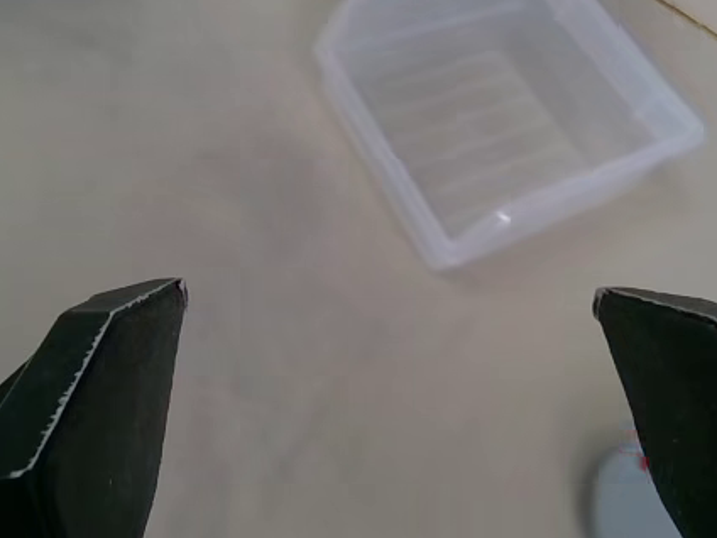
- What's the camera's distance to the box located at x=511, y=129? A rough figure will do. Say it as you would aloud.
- twenty-seven centimetres
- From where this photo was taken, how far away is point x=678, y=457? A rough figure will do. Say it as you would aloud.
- eight centimetres
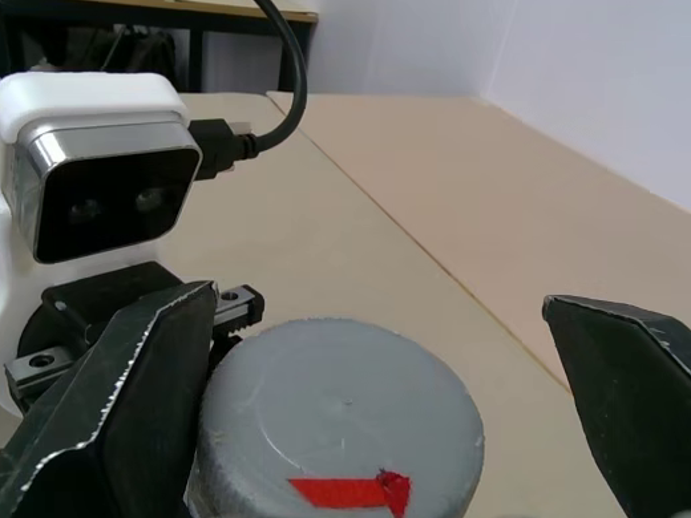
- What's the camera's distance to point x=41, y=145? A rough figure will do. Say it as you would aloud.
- twelve centimetres
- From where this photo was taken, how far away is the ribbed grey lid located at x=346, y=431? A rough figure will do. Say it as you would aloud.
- eight centimetres
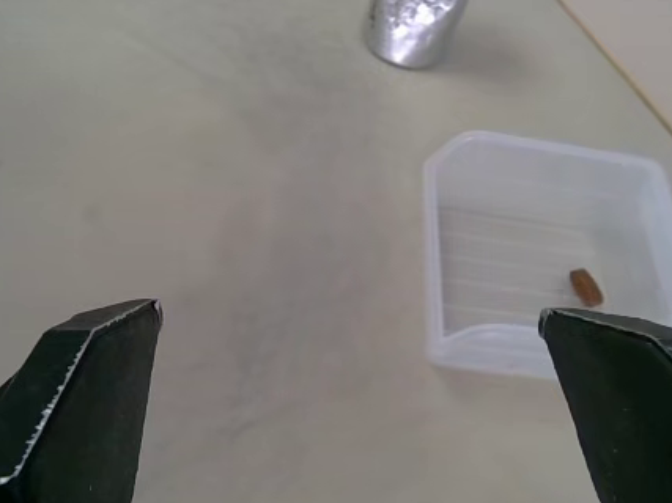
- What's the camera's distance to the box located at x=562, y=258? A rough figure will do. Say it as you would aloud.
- thirty centimetres
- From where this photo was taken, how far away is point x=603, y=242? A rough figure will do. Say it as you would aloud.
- thirty-one centimetres
